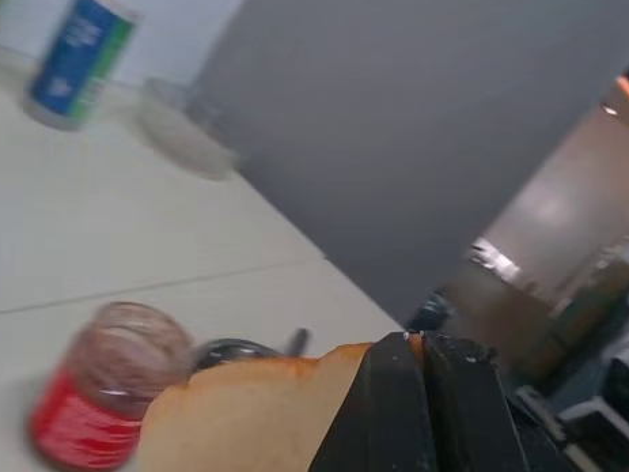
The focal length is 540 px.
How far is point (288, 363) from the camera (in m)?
0.126
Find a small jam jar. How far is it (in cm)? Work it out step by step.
Pixel: (133, 351)
Edges: (55, 464), (162, 313)
Size in pixels = √((162 - 55)² + (464 - 313)²) = 185 px
Real size ≈ 8.9 cm
Distance from the camera = focal length × real size / size in pixels = 540 × 8.9 / 185 = 26.0 cm
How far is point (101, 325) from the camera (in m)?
0.249
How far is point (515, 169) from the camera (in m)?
0.827
